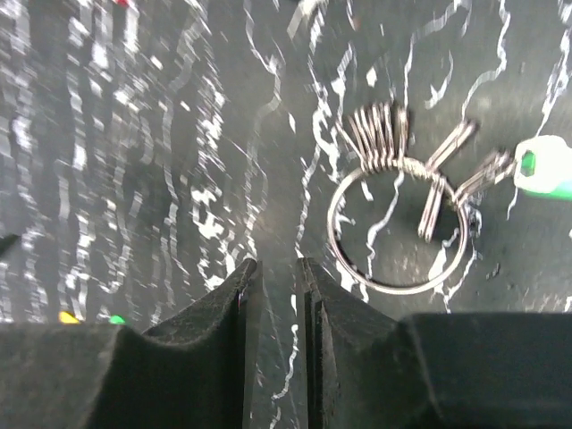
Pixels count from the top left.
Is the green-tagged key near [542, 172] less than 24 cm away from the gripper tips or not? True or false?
true

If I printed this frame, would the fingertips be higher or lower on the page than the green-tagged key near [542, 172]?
lower

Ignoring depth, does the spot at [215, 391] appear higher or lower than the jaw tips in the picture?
lower

